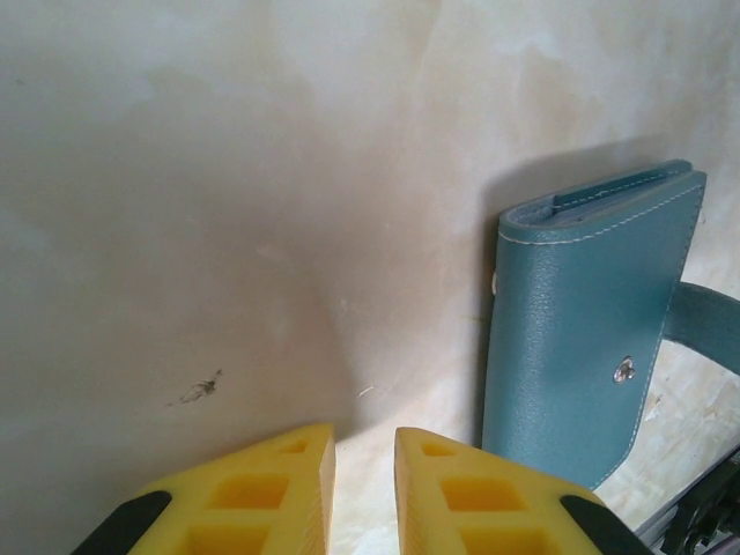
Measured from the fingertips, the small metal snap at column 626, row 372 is 8 centimetres away.
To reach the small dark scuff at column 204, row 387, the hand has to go left.
